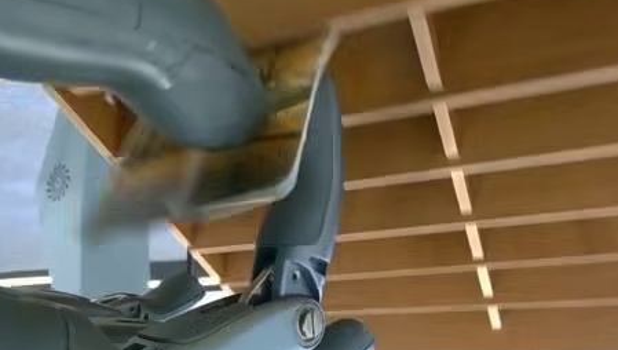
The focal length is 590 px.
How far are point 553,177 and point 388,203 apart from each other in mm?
50

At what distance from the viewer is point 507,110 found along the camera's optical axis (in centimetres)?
17.2

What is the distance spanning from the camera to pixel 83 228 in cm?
128.3

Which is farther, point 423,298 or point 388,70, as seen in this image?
point 423,298

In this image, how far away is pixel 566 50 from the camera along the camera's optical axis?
0.15 m

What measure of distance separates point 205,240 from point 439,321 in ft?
0.34

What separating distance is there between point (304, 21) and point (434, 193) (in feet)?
0.26

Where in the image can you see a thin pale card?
(209, 175)

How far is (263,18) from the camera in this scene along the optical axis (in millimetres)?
149

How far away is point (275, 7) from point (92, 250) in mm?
1255

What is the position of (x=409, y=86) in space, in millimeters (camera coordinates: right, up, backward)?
(26, 23, -159)

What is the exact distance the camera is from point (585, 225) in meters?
0.20

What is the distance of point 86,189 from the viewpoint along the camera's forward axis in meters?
1.31

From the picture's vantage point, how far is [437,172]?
176 mm

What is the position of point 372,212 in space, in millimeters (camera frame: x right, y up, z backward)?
(20, -13, -202)

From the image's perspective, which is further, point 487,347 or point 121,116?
point 487,347

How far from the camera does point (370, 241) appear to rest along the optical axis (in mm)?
228
